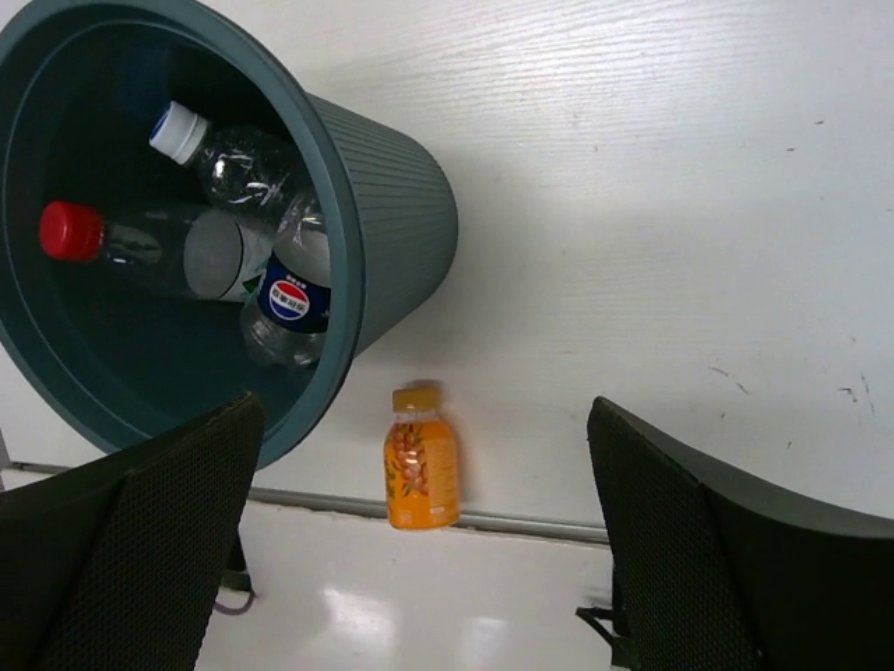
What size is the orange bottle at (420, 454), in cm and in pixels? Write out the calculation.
True size ≈ 11.7 cm
Opposite edges: (418, 388), (424, 529)
Size in pixels = √((424 - 418)² + (529 - 388)²) = 141 px
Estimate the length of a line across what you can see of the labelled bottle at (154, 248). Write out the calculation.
True size ≈ 5.5 cm
Opposite edges: (150, 290), (159, 204)
Size in pixels = √((159 - 150)² + (290 - 204)²) = 86 px
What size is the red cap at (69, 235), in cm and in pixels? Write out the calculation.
True size ≈ 3.0 cm
Opposite edges: (67, 258), (74, 204)
Size in pixels = √((74 - 67)² + (258 - 204)²) = 54 px
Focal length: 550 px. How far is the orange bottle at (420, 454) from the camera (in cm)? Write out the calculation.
Distance = focal length · true size / size in pixels = 550 · 11.7 / 141 = 45.6 cm
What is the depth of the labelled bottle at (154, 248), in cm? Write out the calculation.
Distance = focal length · true size / size in pixels = 550 · 5.5 / 86 = 35.2 cm
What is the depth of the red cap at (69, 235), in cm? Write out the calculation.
Distance = focal length · true size / size in pixels = 550 · 3.0 / 54 = 30.6 cm
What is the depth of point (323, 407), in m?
0.247
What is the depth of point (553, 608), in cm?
51.3
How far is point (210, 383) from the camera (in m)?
0.347
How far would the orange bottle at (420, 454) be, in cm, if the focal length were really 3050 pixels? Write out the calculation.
Distance = focal length · true size / size in pixels = 3050 · 11.7 / 141 = 253.1 cm
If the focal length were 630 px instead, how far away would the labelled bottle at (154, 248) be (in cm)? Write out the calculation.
Distance = focal length · true size / size in pixels = 630 · 5.5 / 86 = 40.3 cm
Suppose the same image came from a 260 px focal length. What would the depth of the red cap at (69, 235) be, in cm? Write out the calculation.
Distance = focal length · true size / size in pixels = 260 · 3.0 / 54 = 14.4 cm
